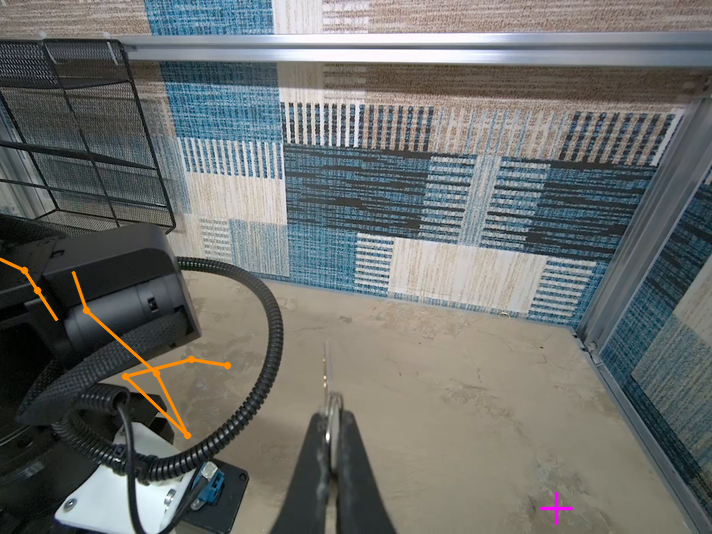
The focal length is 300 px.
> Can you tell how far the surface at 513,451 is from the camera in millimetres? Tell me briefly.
The surface at 513,451 sits 359 millimeters from the camera.
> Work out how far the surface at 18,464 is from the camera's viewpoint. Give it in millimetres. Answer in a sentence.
The surface at 18,464 appears at a camera distance of 138 millimeters.
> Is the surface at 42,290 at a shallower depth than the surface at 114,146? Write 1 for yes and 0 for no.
1
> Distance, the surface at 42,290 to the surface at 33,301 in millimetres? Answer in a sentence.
Taking depth into account, the surface at 42,290 and the surface at 33,301 are 6 millimeters apart.
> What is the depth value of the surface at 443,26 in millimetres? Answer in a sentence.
From the lens, the surface at 443,26 is about 406 millimeters away.
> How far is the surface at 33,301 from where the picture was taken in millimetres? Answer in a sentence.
Seen from the camera, the surface at 33,301 lies at a depth of 122 millimeters.
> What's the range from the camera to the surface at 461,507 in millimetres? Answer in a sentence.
The surface at 461,507 has a depth from the camera of 308 millimeters.
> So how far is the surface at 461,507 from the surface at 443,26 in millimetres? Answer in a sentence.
The distance of the surface at 461,507 from the surface at 443,26 is about 530 millimeters.
